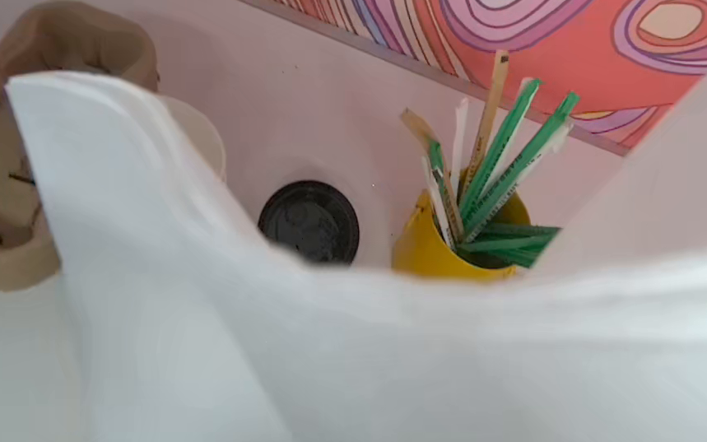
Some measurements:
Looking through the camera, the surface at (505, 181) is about 48 centimeters away.
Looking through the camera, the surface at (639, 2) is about 57 centimeters away.
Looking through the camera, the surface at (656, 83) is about 65 centimeters away.
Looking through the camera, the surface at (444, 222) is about 45 centimeters away.
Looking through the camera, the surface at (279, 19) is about 65 centimeters away.
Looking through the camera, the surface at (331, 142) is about 60 centimeters away.
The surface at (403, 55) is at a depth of 71 centimeters.
